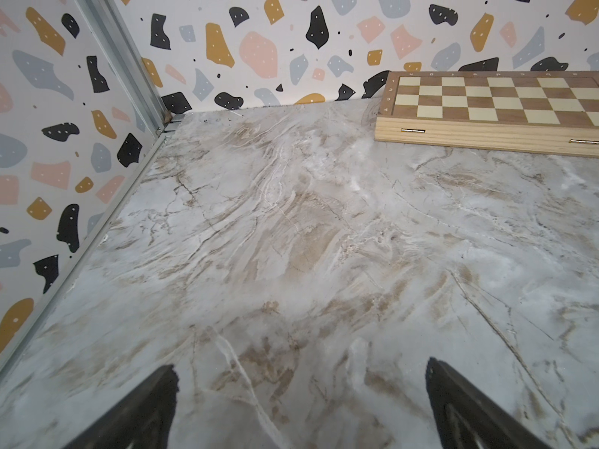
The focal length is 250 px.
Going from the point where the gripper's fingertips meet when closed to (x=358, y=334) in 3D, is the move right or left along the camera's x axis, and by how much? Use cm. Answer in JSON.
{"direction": "right", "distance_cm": 3.8}

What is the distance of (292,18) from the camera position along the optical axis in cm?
36.2

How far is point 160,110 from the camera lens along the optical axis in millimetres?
441

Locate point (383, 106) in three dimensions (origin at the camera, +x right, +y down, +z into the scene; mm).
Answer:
(99, -129, 299)

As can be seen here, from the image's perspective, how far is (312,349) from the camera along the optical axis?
0.17 meters

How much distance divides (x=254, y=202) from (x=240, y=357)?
14.2cm

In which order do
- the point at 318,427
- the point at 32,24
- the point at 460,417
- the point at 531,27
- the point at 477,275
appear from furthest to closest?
the point at 531,27, the point at 32,24, the point at 477,275, the point at 318,427, the point at 460,417

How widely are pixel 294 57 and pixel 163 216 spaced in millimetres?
298

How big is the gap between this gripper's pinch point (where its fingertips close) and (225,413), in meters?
0.09

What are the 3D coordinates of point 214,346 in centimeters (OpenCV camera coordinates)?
(-5.9, 8.0, 17.3)

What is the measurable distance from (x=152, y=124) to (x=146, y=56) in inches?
3.67

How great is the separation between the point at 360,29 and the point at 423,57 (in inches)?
4.09

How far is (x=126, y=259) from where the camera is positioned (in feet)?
0.76

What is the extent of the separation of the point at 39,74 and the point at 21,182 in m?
0.12

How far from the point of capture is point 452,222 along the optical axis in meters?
0.22

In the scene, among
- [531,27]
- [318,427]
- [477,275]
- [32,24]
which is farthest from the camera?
[531,27]

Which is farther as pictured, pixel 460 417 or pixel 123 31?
pixel 123 31

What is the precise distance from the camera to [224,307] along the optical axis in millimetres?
192

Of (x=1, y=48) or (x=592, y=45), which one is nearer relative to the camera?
(x=1, y=48)

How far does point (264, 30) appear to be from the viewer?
375 millimetres

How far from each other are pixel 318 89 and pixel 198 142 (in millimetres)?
211

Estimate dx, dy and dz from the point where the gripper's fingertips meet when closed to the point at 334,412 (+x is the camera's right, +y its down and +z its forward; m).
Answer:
(0.019, 0.048, 0.048)

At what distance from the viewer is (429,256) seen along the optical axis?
199mm

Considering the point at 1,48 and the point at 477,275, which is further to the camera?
the point at 1,48

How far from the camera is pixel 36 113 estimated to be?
0.29 m

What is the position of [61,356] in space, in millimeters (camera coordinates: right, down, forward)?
(-173, 90, 182)

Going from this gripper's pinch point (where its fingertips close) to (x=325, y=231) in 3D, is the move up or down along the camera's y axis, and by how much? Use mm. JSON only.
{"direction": "up", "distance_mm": 47}
